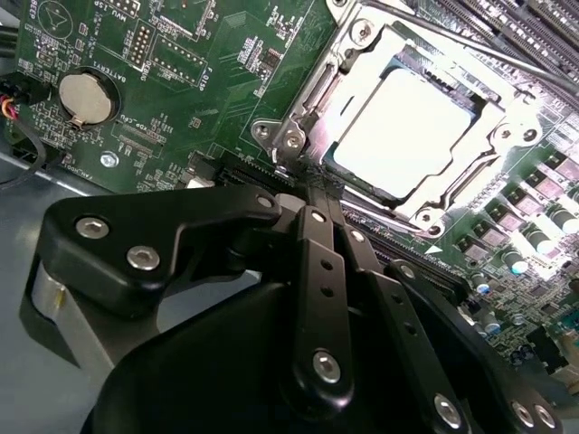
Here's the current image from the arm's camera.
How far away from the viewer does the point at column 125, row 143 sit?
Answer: 15.4 cm.
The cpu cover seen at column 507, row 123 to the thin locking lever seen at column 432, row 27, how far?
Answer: 4.8 cm.
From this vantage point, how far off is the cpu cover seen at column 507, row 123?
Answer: 13.8 cm.
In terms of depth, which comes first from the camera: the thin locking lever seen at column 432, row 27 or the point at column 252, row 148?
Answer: The thin locking lever seen at column 432, row 27.
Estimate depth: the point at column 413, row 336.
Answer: 8.0 cm.
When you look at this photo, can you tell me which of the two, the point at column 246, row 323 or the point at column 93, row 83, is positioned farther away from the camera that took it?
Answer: The point at column 93, row 83.
